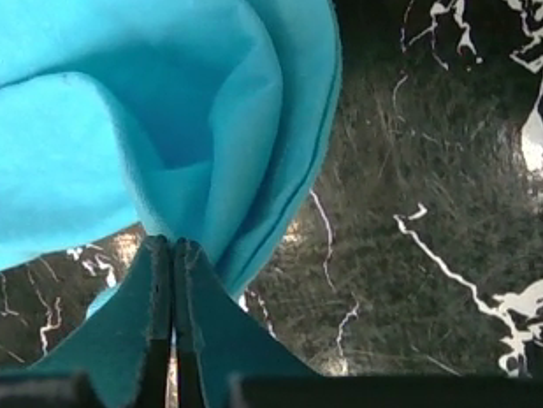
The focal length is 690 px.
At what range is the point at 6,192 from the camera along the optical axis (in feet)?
0.84

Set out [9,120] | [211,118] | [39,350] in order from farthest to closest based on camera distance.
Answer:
1. [39,350]
2. [9,120]
3. [211,118]

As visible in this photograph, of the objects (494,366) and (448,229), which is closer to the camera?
(448,229)

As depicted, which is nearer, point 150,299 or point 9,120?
point 150,299

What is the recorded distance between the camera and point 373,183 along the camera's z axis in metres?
0.22

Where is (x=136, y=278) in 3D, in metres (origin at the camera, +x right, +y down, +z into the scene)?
(-0.023, 0.013, 0.117)

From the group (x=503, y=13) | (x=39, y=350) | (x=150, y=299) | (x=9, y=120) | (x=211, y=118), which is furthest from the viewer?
(x=39, y=350)

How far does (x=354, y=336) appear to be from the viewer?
252mm

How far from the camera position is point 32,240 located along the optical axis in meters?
0.26

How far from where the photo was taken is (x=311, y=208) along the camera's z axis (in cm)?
23.1

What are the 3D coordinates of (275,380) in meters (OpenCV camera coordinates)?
(0.000, 0.009, 0.035)

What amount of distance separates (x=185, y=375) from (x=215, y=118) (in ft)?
0.43

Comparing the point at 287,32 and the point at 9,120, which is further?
the point at 9,120

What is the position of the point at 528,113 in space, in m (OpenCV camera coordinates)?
(0.069, -0.025, 0.197)

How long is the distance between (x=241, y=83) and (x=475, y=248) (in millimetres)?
89

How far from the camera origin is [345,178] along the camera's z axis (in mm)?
222

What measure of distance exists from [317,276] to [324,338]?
0.088 feet

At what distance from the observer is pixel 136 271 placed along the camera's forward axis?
0.397 ft

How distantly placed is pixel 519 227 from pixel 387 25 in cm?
7.2

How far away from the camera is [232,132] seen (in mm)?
195

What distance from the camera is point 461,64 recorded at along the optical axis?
195mm

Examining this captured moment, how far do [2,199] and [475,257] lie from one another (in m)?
0.17

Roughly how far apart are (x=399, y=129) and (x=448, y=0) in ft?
0.13
